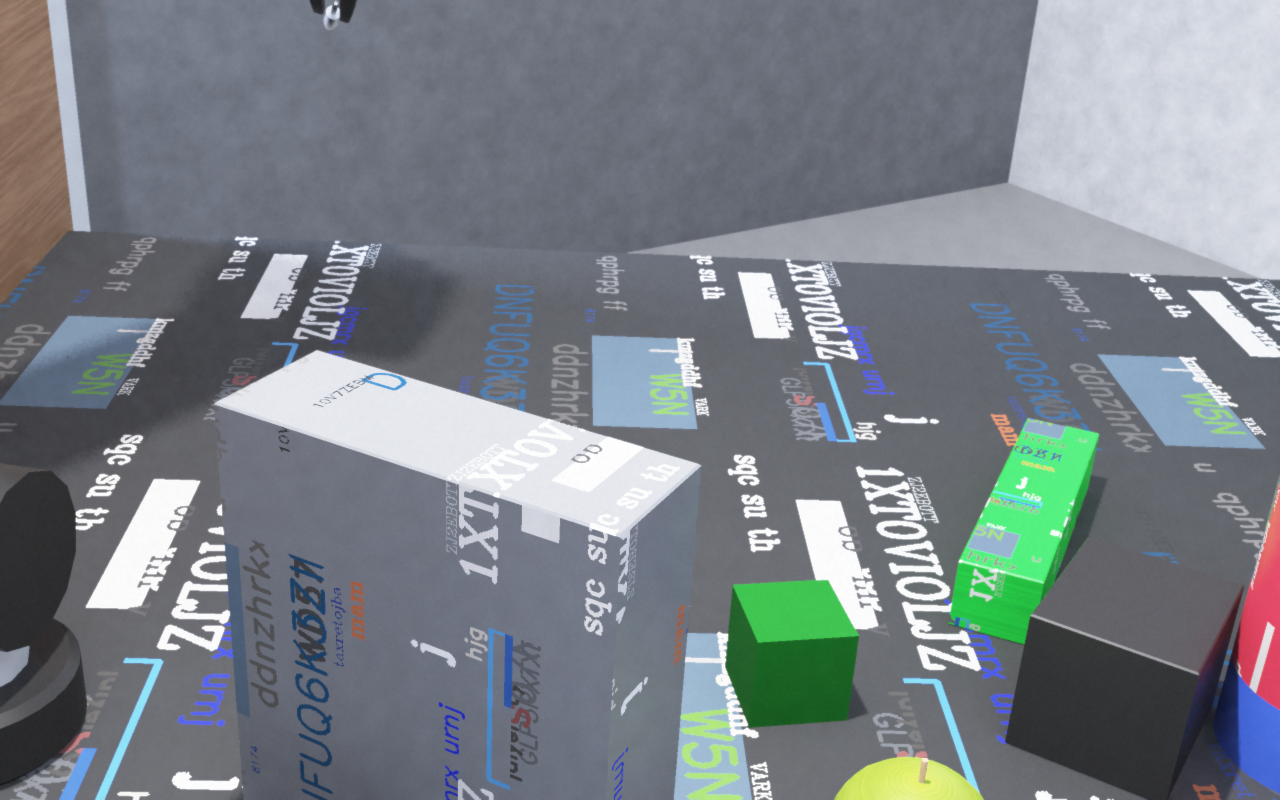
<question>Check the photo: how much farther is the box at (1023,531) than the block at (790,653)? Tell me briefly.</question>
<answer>by 4.4 inches</answer>
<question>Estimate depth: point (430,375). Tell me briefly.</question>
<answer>Close to 39.8 inches.</answer>
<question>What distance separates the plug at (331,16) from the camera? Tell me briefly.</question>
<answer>Roughly 38.3 inches from the viewpoint.</answer>
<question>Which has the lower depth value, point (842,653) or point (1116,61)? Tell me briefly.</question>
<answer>point (842,653)</answer>
